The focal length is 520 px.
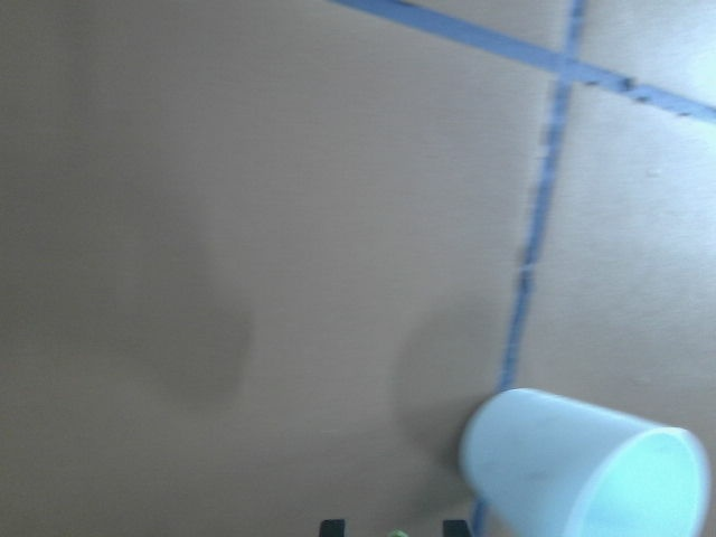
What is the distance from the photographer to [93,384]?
0.194m

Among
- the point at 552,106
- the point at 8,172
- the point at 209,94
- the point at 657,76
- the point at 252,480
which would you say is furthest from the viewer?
the point at 657,76

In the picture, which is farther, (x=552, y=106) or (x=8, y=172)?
(x=552, y=106)

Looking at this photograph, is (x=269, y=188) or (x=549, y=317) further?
(x=549, y=317)

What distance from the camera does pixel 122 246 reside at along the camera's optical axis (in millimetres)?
192

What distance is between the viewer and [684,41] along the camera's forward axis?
29.7 cm

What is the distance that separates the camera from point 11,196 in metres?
0.176

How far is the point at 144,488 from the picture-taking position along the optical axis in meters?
0.206

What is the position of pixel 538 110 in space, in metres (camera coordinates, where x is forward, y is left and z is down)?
(0.261, -0.090, -0.081)

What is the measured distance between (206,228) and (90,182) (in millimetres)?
43

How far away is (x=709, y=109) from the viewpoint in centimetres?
31.3

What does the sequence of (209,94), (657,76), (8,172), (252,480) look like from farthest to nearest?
(657,76)
(252,480)
(209,94)
(8,172)

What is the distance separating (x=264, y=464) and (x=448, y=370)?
97mm

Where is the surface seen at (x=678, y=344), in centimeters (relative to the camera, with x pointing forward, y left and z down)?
(32.7, -20.1, 4.6)

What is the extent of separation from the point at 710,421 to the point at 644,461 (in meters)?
0.159

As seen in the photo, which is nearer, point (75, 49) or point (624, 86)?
point (75, 49)

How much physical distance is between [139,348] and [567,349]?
220mm

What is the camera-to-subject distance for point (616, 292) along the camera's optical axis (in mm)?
299

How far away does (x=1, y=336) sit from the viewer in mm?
180

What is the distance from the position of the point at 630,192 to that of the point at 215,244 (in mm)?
231

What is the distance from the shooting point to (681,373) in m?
0.332

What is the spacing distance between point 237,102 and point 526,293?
6.71 inches

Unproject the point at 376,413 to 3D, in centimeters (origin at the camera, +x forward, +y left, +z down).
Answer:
(24.4, -0.8, 6.7)
